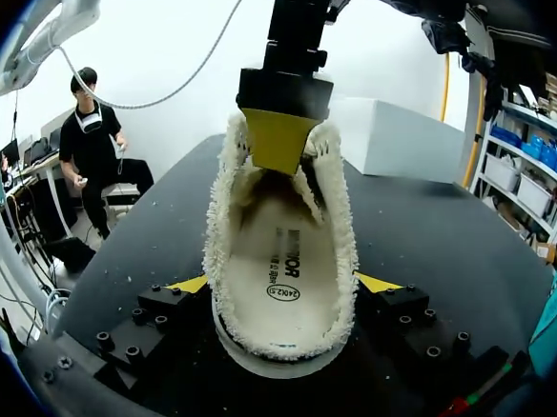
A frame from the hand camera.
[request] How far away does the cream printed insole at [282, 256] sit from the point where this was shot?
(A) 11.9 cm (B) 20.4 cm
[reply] A
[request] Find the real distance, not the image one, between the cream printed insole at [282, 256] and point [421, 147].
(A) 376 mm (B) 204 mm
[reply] A
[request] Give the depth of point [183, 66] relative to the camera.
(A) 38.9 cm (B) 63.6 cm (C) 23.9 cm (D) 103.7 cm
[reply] D
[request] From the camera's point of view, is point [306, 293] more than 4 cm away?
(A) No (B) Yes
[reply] B
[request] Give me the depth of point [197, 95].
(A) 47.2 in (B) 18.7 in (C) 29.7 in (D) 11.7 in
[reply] A
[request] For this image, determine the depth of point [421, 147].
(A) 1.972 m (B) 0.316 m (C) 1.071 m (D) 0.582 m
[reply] B
